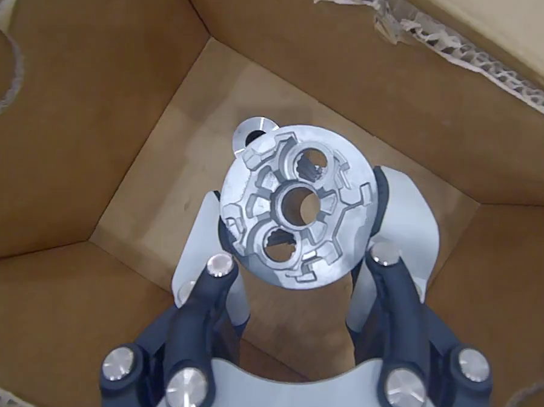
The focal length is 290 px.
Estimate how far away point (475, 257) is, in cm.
23.9
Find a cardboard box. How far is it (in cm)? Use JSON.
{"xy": [117, 15], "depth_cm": 16.2}
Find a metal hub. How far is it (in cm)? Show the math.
Pixel: (295, 248)
Opposite edges: (273, 284), (321, 128)
Apparent span = sqrt((321 - 273)^2 + (284 - 128)^2) = 163 px
True span: about 5.5 cm
Distance from the camera = focal length * true span / apparent span = 290 * 5.5 / 163 = 9.8 cm
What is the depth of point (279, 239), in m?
0.10
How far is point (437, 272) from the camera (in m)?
0.27
